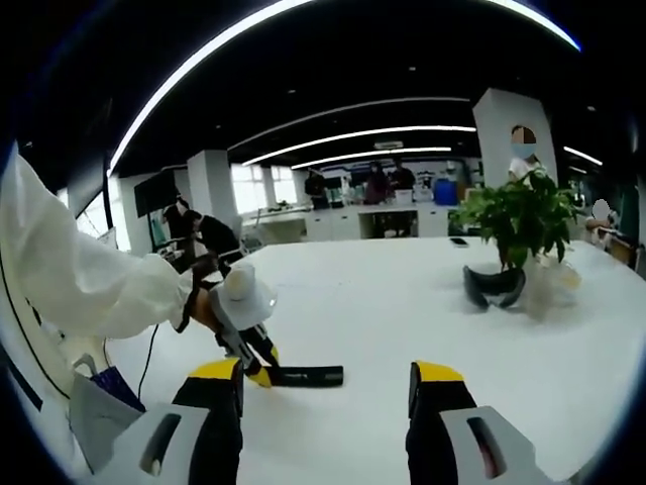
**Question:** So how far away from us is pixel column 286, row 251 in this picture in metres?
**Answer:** 1.1

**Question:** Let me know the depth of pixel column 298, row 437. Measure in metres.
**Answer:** 0.2

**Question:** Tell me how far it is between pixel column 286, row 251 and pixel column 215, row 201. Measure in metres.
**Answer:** 2.9

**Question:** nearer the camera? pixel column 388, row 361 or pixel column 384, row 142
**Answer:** pixel column 388, row 361

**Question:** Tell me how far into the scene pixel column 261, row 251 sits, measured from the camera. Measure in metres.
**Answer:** 1.2

